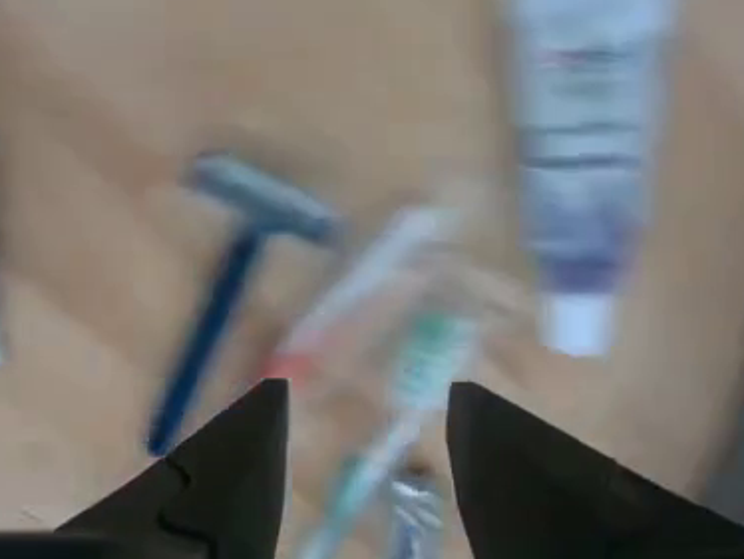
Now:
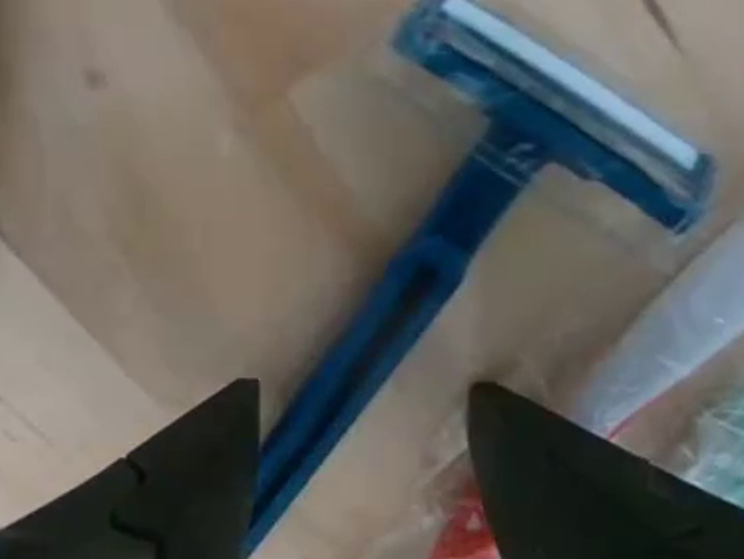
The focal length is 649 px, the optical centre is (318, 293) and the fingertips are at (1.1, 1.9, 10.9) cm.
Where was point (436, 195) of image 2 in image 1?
[229, 248]
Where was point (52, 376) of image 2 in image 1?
[58, 345]
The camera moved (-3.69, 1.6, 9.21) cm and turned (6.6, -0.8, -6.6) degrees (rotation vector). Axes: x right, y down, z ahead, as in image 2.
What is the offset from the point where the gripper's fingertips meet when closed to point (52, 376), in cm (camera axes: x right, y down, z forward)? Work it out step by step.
In image 1: (58, 345)
Lens distortion: small, but the point shifts too little to triangulate reliably
Estimated depth ≈ 11.7 cm
Right of the camera = (x - centre x) × depth / focal length = (52 - 318) × 11.7 / 649 = -4.8 cm
Down from the camera = (y - centre y) × depth / focal length = (376 - 293) × 11.7 / 649 = 1.5 cm
Offset = (right, down, depth) - fingertips = (-4.8, 1.5, 11.7) - (1.1, 1.9, 10.9) = (-5.9, -0.4, 0.8) cm
Is that point where the fingertips would close? no
